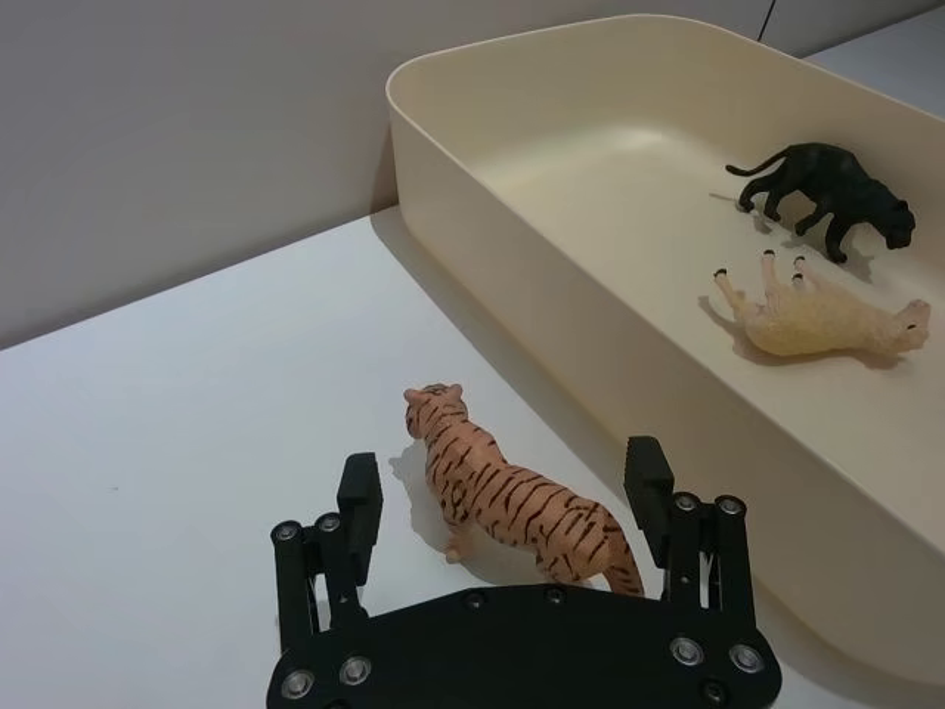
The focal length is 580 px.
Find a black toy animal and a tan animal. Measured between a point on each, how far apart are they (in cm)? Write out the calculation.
Black toy animal: at (824, 170), depth ≈ 33.7 cm
Tan animal: at (526, 510), depth ≈ 16.8 cm
Offset in the image plane ≈ 24.1 cm
Depth offset = 33.7 - 16.8 = 16.9 cm
Total distance = √(offset in the image plane² + depth offset²) = √(24.1² + 16.9²) = 29.4 cm
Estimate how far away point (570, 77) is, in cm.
36.4
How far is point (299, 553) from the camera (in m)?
0.148
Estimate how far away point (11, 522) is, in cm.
20.0
